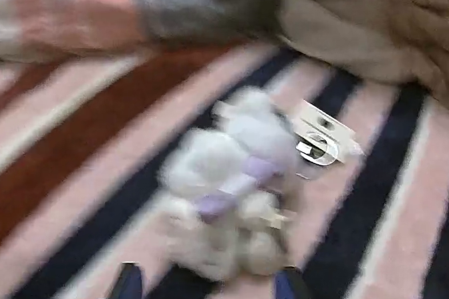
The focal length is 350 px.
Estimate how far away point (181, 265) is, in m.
0.208
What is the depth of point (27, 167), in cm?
26.6
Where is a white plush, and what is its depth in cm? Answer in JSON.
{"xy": [244, 239], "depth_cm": 18.9}
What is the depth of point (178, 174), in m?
0.206
